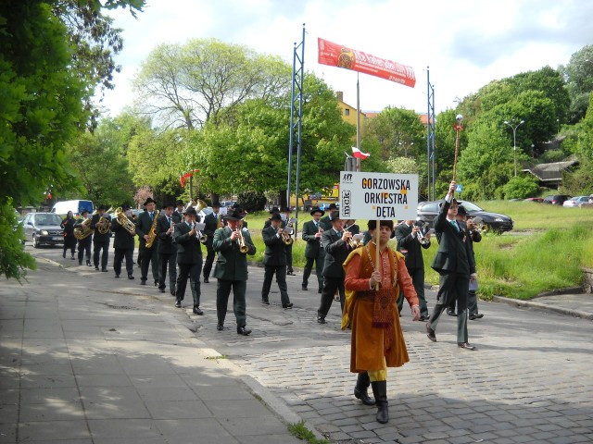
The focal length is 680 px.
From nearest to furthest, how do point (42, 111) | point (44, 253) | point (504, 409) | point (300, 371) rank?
point (42, 111), point (504, 409), point (300, 371), point (44, 253)

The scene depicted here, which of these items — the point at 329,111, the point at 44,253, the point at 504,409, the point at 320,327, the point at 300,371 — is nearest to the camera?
the point at 504,409

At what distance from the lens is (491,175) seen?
6500 cm

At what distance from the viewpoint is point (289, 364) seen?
828 centimetres

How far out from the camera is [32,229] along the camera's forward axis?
31.6 meters

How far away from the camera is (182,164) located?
5409cm

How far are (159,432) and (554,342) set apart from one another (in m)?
6.50

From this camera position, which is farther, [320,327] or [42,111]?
[320,327]

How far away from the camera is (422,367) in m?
8.10

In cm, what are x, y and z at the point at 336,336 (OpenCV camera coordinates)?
(60, 171, 1014)

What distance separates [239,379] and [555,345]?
191 inches

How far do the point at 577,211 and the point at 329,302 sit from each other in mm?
26447

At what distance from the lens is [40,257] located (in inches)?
984

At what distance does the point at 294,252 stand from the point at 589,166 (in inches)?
1657

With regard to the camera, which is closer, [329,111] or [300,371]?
[300,371]

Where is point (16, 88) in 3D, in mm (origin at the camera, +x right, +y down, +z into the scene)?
(-1973, -942, 4773)

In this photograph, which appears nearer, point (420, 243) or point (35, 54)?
point (35, 54)

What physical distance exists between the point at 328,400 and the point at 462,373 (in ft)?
6.35

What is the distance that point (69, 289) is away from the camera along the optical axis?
14.4 metres

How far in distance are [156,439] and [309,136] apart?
48.9 m

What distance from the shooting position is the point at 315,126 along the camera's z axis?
52688 mm

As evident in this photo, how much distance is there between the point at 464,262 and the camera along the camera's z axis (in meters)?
9.35

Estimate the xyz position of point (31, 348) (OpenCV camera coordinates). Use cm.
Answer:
(-321, 153, 820)
